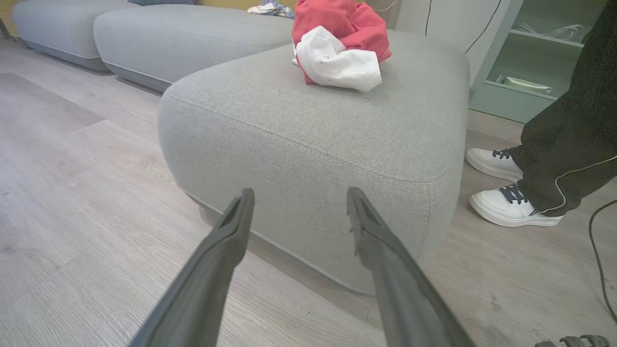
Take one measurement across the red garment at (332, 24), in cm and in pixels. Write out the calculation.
Real span ≈ 16.6 cm
Opposite edges: (295, 17), (386, 35)
Span in the image = √((386 − 295)² + (35 − 17)²) = 93 px
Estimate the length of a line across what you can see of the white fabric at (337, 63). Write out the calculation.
Real span ≈ 14.1 cm
Opposite edges: (297, 44), (379, 84)
Span in the image = √((379 − 297)² + (84 − 44)²) = 91 px
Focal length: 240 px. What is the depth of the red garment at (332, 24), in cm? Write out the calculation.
Depth = focal length × real span / span in the image = 240 × 16.6 / 93 = 42.8 cm
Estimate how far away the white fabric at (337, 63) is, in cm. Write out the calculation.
Depth = focal length × real span / span in the image = 240 × 14.1 / 91 = 37.2 cm
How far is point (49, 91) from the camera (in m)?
1.173
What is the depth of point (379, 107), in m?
0.364
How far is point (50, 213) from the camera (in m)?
0.595
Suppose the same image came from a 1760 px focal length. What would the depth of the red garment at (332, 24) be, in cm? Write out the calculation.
Depth = focal length × real span / span in the image = 1760 × 16.6 / 93 = 314.2 cm
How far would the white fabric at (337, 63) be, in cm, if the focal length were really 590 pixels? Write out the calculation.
Depth = focal length × real span / span in the image = 590 × 14.1 / 91 = 91.4 cm
